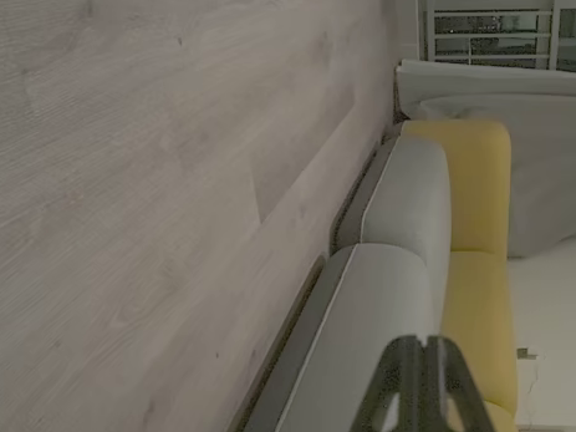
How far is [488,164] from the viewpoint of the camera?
2.888 metres

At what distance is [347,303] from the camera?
1.584 meters

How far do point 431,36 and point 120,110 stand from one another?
3157 mm

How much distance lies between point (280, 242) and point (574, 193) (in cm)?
257.3

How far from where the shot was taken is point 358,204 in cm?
215.9

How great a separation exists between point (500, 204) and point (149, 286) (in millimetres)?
2309

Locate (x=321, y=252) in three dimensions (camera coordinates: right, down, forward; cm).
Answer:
(10.5, 11.4, 197.6)

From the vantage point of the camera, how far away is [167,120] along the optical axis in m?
1.064

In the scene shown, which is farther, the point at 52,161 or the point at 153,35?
the point at 153,35

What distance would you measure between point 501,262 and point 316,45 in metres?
1.576

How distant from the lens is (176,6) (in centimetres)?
110.0

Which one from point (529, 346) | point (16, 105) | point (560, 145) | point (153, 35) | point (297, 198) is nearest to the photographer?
point (16, 105)

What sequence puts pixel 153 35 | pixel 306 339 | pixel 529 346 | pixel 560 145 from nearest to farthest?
pixel 153 35 → pixel 306 339 → pixel 529 346 → pixel 560 145

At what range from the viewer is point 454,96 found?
3455mm

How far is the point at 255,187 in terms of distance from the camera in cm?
144.3

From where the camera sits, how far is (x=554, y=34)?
11.747 ft

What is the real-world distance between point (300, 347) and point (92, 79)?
2.511 ft

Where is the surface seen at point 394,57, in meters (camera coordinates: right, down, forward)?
(0.597, -0.889, 3.480)

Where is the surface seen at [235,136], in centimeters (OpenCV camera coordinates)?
(-10.1, -16.1, 133.6)

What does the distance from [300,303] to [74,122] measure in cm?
101.5

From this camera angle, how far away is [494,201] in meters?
2.926

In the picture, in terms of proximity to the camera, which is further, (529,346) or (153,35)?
(529,346)

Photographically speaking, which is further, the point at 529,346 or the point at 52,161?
the point at 529,346
